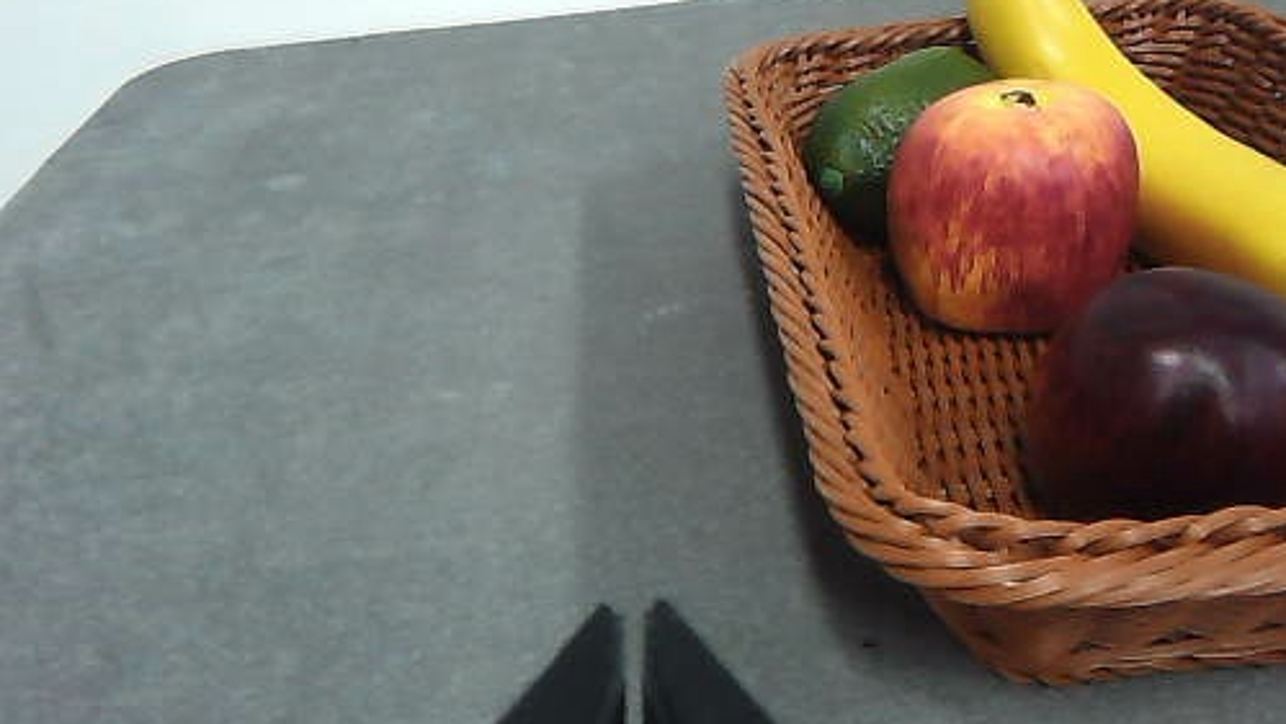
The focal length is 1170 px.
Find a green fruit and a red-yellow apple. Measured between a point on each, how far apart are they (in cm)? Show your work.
Green fruit: at (859, 124), depth: about 37.9 cm
Red-yellow apple: at (1014, 176), depth: about 31.1 cm
Offset across the image: about 3.9 cm
Depth offset = 37.9 - 31.1 = 6.8 cm
Total distance = sqrt(offset across the image^2 + depth offset^2) = sqrt(3.9^2 + 6.8^2) = 7.8 cm
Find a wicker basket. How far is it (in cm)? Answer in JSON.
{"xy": [911, 405], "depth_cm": 32.3}
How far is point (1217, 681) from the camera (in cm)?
25.1
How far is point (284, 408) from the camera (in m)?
0.37
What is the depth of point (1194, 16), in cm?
42.5
